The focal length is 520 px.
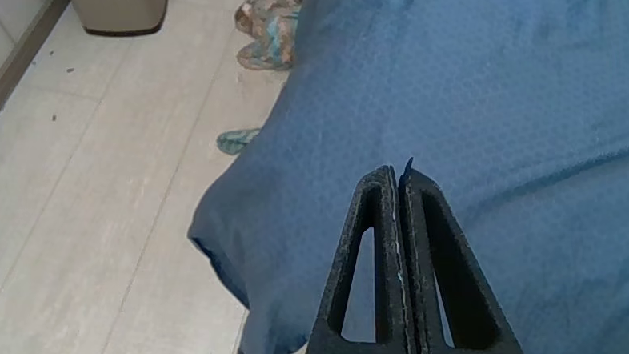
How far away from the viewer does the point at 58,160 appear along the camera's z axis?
3.594 ft

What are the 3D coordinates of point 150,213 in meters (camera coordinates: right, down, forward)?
(-0.320, 0.074, 1.046)

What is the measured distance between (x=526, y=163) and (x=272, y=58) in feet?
3.000

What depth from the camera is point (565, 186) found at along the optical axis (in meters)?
0.337

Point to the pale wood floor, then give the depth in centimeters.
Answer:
(38, 227), 103.3 centimeters

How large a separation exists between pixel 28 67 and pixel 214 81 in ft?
1.346

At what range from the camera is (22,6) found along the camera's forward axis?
1.144 metres

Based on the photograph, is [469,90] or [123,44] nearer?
[469,90]

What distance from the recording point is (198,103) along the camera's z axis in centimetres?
115.4

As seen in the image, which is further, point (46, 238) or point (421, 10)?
point (46, 238)

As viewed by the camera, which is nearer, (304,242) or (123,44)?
(304,242)

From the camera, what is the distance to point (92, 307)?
0.964 m

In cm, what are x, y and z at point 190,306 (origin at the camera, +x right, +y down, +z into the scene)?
(-22.6, 24.1, 96.5)

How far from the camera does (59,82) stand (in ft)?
3.859

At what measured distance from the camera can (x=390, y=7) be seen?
396mm

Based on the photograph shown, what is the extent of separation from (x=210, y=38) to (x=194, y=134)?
25.5 cm

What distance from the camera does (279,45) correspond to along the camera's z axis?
3.891 ft
